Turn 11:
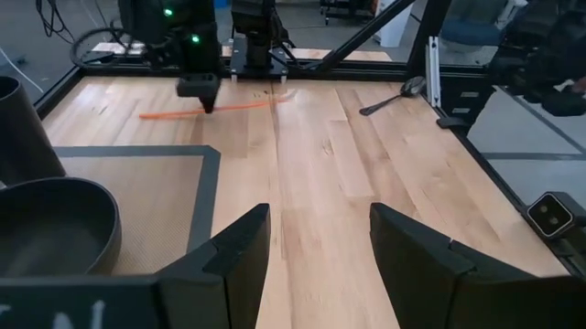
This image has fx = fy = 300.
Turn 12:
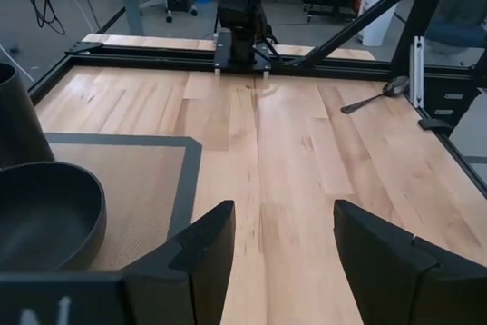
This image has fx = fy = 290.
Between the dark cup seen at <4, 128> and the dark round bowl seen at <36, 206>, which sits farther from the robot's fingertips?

the dark cup

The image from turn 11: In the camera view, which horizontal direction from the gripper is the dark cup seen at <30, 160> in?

left

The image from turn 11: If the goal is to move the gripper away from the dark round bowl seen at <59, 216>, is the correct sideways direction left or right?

right

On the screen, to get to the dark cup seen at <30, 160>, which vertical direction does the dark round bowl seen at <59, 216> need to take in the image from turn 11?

up

